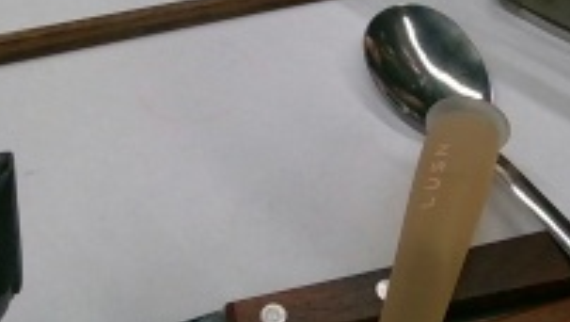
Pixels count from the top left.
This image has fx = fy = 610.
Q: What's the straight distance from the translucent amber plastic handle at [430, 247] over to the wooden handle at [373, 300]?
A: ~0.018 m
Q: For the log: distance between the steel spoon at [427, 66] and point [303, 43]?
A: ~0.045 m
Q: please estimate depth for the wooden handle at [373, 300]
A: ~0.140 m
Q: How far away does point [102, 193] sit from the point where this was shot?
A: ~0.168 m
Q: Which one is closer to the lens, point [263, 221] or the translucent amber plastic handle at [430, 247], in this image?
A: the translucent amber plastic handle at [430, 247]
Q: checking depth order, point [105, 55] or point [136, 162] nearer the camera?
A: point [136, 162]
